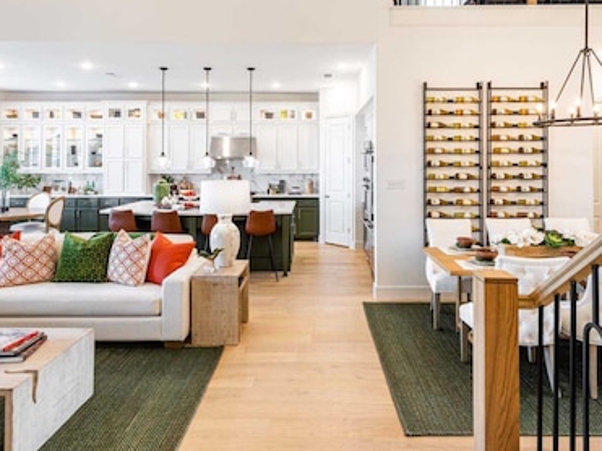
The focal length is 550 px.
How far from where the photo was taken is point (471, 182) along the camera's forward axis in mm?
5710

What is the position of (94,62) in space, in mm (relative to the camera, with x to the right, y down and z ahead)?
(-2664, -2119, 7045)

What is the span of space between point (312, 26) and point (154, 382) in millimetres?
3849

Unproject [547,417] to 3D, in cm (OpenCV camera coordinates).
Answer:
(130, 100, 292)

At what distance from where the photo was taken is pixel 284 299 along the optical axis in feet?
18.6

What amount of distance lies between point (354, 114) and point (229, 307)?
5.27 metres

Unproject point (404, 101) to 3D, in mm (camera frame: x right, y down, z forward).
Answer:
(1091, -1307, 5645)

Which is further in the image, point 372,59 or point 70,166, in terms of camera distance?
point 70,166

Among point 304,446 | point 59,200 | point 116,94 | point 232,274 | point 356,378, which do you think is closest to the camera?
point 304,446

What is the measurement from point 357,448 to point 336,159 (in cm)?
695

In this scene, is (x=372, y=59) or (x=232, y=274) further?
(x=372, y=59)

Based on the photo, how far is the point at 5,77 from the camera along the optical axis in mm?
8122

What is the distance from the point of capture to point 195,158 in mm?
9849

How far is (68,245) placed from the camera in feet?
14.8

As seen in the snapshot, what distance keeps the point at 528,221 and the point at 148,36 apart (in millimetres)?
4248

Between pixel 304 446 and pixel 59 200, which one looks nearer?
pixel 304 446

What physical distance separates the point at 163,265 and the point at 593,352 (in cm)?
304

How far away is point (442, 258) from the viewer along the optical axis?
4.02 metres

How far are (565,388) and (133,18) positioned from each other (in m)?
5.17

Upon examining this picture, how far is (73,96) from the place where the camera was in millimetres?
9681

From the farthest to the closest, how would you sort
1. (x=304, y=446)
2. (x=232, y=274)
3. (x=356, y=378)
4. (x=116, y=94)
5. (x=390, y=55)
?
(x=116, y=94)
(x=390, y=55)
(x=232, y=274)
(x=356, y=378)
(x=304, y=446)

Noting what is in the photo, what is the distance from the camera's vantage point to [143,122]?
959 centimetres

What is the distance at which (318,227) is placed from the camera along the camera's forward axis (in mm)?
9832
